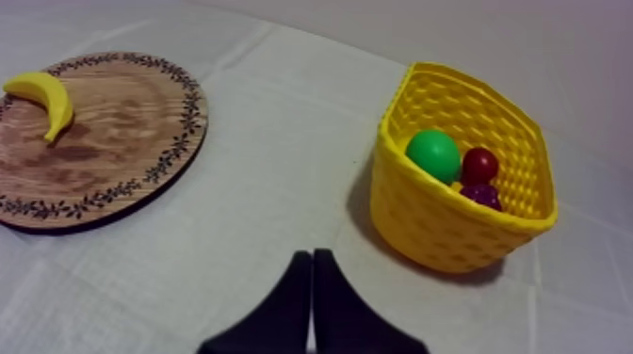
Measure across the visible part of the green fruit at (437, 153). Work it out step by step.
Real span ≈ 6.3 cm
Endpoints: (412, 137), (459, 168)
Span in pixels = √((459 - 412)² + (168 - 137)²) = 56 px
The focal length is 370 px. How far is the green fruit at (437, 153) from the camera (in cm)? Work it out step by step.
Distance = focal length × real span / span in pixels = 370 × 6.3 / 56 = 41.6 cm
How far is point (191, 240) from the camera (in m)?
0.292
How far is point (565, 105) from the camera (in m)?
0.572
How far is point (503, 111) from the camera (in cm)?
40.2
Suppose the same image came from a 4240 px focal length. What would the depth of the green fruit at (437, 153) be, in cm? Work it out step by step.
Distance = focal length × real span / span in pixels = 4240 × 6.3 / 56 = 477.0 cm
